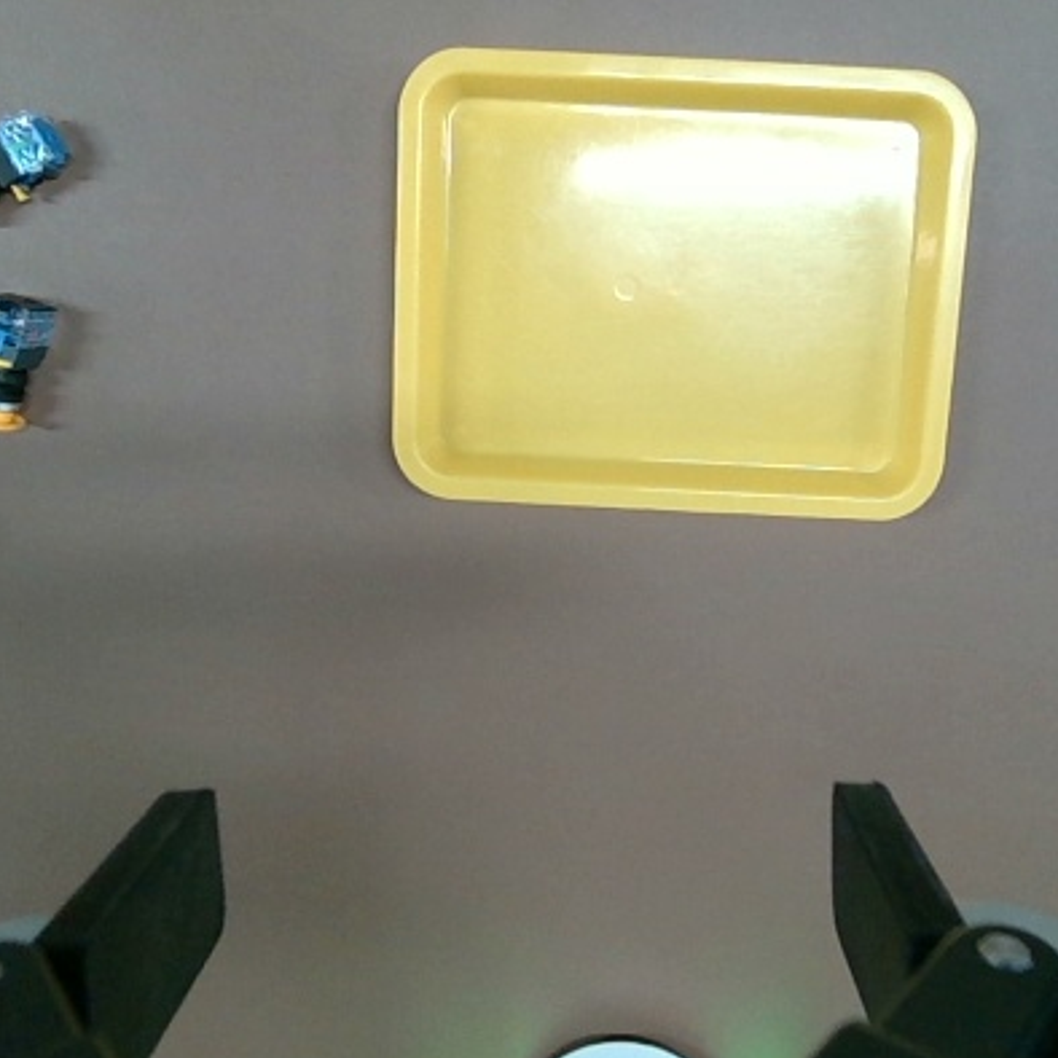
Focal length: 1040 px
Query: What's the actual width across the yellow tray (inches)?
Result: 13.0 in
